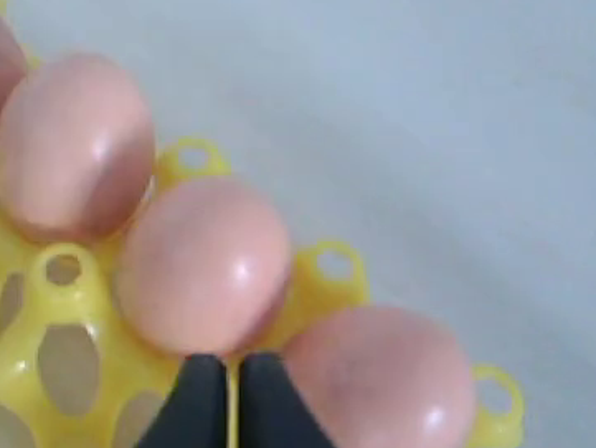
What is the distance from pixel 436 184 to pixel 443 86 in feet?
0.15

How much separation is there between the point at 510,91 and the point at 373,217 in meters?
0.08

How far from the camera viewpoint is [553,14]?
33.9 centimetres

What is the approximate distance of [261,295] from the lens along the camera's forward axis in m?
0.18

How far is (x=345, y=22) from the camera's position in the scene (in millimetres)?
326

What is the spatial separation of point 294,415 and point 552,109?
245 mm

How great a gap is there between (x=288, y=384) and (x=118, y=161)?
113 millimetres

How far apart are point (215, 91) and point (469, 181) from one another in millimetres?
98

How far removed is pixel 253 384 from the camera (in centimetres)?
10.4

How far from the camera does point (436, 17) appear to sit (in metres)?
0.33

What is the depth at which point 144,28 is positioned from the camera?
31.5cm

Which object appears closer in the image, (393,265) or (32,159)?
(32,159)

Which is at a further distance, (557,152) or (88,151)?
(557,152)

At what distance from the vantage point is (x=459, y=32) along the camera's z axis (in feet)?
1.08

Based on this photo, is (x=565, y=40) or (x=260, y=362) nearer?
(x=260, y=362)

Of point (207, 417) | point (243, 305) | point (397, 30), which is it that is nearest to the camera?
point (207, 417)

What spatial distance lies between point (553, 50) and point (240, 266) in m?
0.20

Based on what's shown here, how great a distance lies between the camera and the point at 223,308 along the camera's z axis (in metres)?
0.18

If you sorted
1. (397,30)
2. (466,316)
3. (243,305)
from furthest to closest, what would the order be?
(397,30) > (466,316) > (243,305)

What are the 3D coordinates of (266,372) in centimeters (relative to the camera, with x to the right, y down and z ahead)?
(-0.4, 1.9, 10.8)

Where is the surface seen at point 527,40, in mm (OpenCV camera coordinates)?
(91, -73, 330)

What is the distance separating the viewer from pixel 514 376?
259mm

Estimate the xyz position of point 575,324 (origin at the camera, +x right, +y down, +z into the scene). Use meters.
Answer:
(0.088, 0.032, 0.269)
